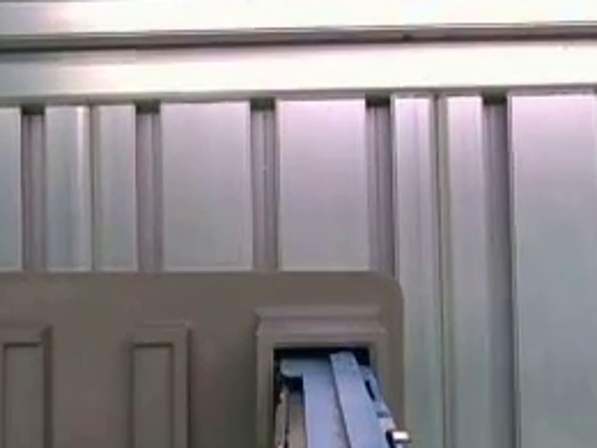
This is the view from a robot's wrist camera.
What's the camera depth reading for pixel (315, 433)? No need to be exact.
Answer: approximately 0.20 m
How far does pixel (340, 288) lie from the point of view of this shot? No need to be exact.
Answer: approximately 0.30 m
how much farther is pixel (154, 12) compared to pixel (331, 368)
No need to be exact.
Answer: approximately 0.06 m
